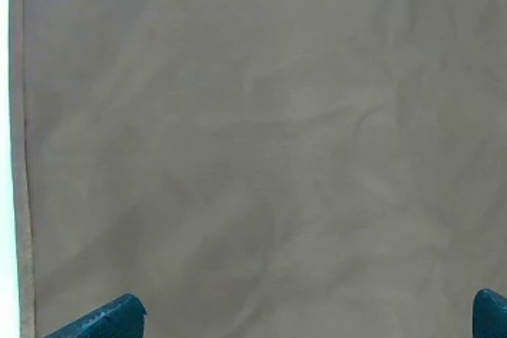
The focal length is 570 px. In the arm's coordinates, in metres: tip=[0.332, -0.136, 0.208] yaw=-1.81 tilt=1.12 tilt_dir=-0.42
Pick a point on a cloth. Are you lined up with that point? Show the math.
Cloth: at (292, 135)
Going straight down, the gripper lands at: (196, 329)
Error right in the picture: about 0.059 m
Error up in the picture: about 0.126 m
Picture right, in the arm's axes = (cos(yaw), sin(yaw)) = (cos(-1.81), sin(-1.81)) = (-0.237, -0.972)
Picture up, in the arm's axes = (-sin(yaw), cos(yaw)) = (0.972, -0.237)
Move = error right * picture right + error up * picture up = 0.059 * (-0.237, -0.972) + 0.126 * (0.972, -0.237) = (0.108, -0.087) m
New position = tip + move = (0.332, -0.136) + (0.108, -0.087) = (0.440, -0.223) m
Length of the move = sqrt(0.108^2 + (-0.087)^2) = 0.139 m
Lined up (within 0.02 m)? 0.139 >= 0.02, so no
